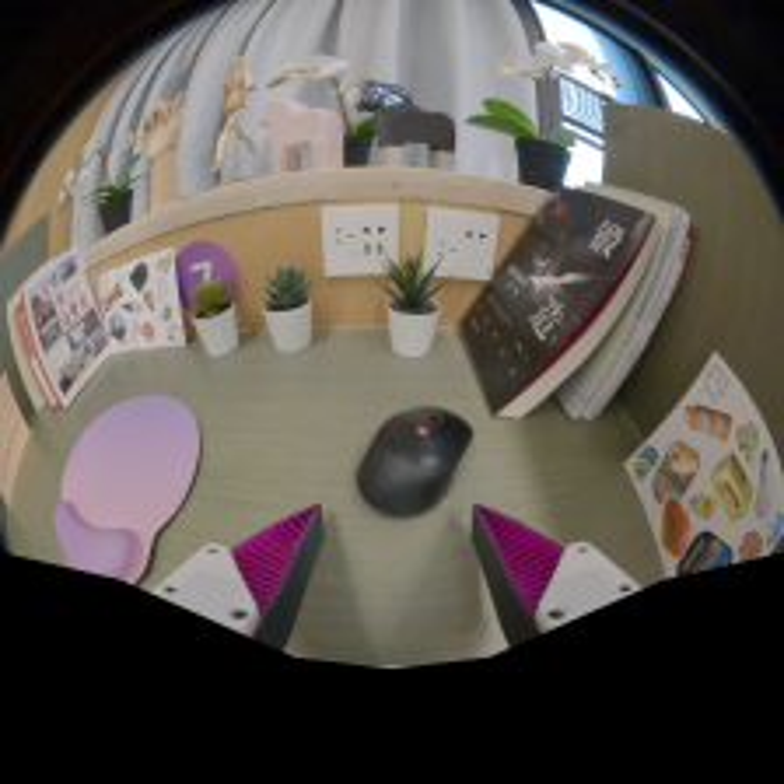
**Question:** How broad is the black mouse (mm)? Digits only.
**Answer:** 55

**Question:** please estimate depth for the black mouse
In mm, please. Digits only.
**Answer:** 199

